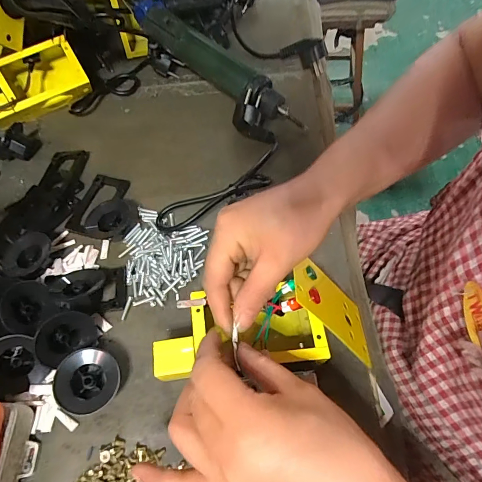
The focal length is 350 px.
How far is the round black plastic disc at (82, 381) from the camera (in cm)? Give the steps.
Edge pixels: (53, 381), (121, 381)
Real size ~ 5.5 cm
Size in the image = 121 - 53 = 68 px
Distance = focal length * real size / size in the image = 350 * 5.5 / 68 = 28.3 cm
